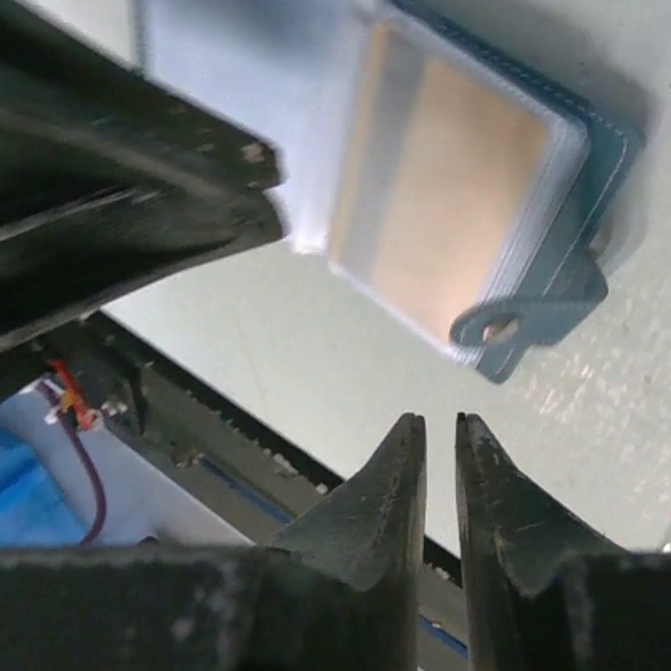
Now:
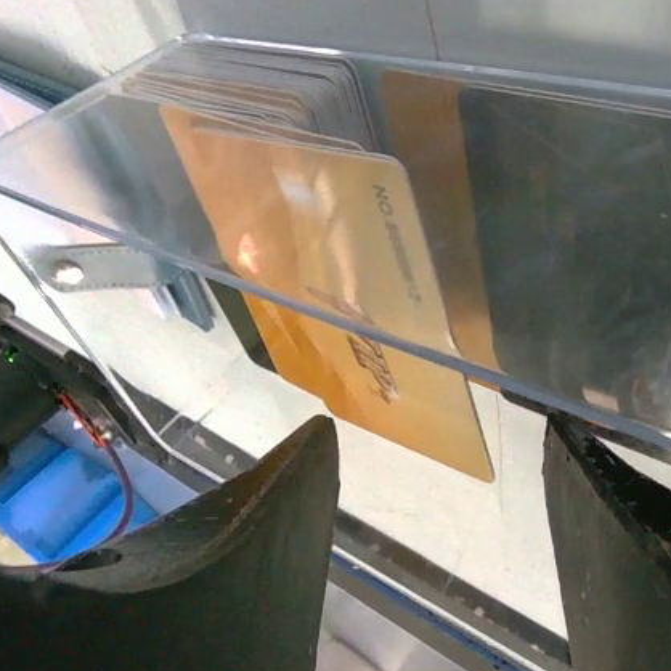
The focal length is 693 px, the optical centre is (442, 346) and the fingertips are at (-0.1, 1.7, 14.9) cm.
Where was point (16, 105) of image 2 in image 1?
[483, 82]
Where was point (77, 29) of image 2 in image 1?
out of view
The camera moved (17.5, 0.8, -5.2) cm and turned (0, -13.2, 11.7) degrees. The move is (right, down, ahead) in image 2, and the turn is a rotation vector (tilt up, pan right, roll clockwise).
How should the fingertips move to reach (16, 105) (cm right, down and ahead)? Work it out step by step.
In image 1: (483, 82)
Lens distortion: small
With the camera's turn undone = (483, 82) rotated by (0, 13.2, -11.7) degrees = (590, 54)
Parallax in x = 590 - 16 = 574 px
Pixels from centre = 590 - 442 = 148 px
Depth = (focal length · move right - pixels from centre · move ahead) / parallax = (693 · 17.5 - 148 · (-5.2)) / 574 = (12127.5 - (-769.6)) / 574 = 12897.1 / 574 = 22.5 cm
Right of the camera ≈ -14.0 cm
Down from the camera ≈ -8.0 cm
From the fingertips = (right, down, depth) - fingertips = (-14.0, -8.0, 22.5) - (-0.1, 1.7, 14.9) = (-13.9, -9.7, 7.6) cm
Between the fingers? no
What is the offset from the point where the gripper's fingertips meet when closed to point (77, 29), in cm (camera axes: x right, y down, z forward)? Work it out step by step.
In image 1: out of view, so can't triangulate
Estimated depth ≈ 19.0 cm
Right of the camera = (x - centre x) · depth / focal length = (77 - 442) · 19.0 / 693 = -10.0 cm
Down from the camera = (y - centre y) · depth / focal length = (29 - 346) · 19.0 / 693 = -8.7 cm
From the fingertips = (right, down, depth) - fingertips = (-10.0, -8.7, 19.0) - (-0.1, 1.7, 14.9) = (-9.9, -10.4, 4.1) cm
Between the fingers? no
